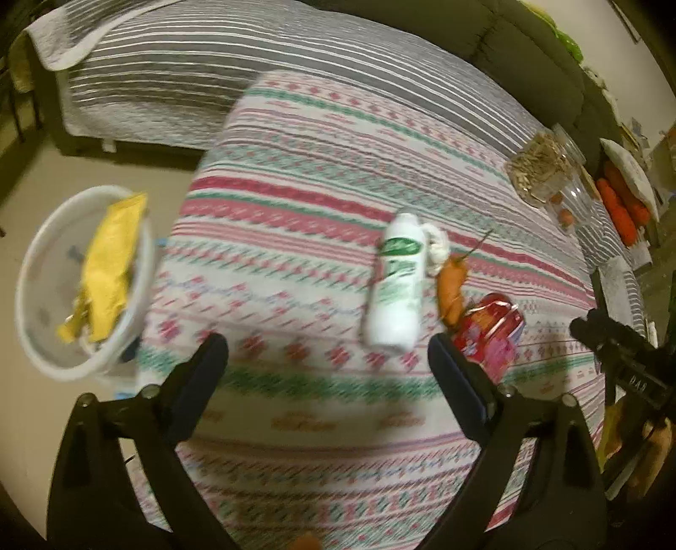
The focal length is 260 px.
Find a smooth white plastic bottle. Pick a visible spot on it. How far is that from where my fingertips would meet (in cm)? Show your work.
Where the fingertips would meet: pixel (327, 334), depth ≈ 13.1 cm
Smooth white plastic bottle: pixel (395, 304), depth ≈ 15.7 cm
Forward = object depth − fingertip depth = 15.7 − 13.1 = 2.6 cm
Right of the fingertips ≈ 4.2 cm
Down from the fingertips ≈ -1.1 cm
Total distance = √(forward² + right² + down²) = √(2.6² + 4.2² + (-1.1)²) = 5.1 cm
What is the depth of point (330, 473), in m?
0.128
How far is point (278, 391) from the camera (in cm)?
14.5
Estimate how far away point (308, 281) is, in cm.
18.3
